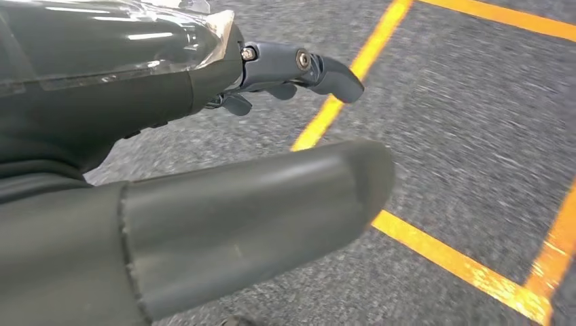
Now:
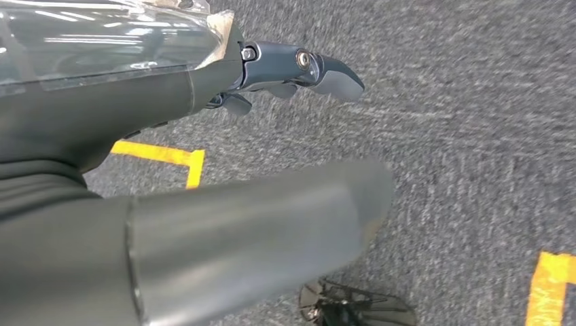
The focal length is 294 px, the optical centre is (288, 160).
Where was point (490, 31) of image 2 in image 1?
[430, 137]
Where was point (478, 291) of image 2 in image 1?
out of view
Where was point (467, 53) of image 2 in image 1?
[410, 149]
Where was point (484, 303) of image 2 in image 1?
out of view
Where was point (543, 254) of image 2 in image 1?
out of view
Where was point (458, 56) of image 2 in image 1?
[403, 150]
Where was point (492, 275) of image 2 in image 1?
out of view
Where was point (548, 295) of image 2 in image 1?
out of view
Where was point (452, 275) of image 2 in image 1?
out of view
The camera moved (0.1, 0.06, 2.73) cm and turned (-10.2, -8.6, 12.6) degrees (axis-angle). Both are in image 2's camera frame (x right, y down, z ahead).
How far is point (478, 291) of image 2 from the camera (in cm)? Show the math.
In image 1: out of view, so can't triangulate
Depth by eye: about 41.5 cm
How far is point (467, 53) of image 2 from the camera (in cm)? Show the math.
In image 1: (410, 149)
Lens distortion: small
Corrected for the turn = (410, 149) rotated by (10.2, 8.6, -12.6) degrees = (458, 58)
Shift in x = 458 - 467 = -9 px, too small to triangulate
Depth by eye: about 43.7 cm
